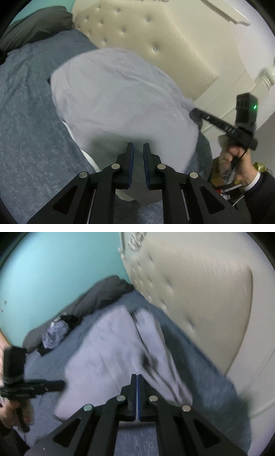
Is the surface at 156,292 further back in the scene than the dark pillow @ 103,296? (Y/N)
N

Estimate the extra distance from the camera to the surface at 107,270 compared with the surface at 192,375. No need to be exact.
787 mm

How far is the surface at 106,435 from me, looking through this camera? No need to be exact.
44 mm

